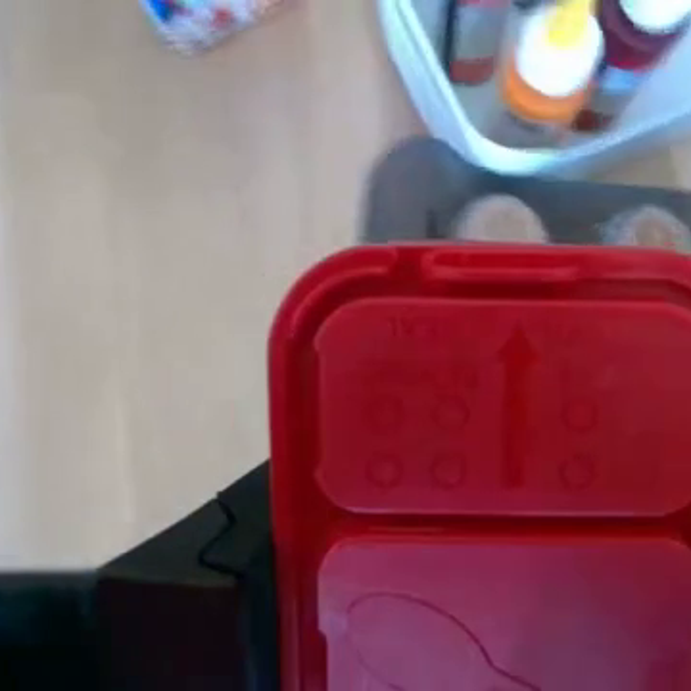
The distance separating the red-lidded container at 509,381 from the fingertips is 49 millimeters.
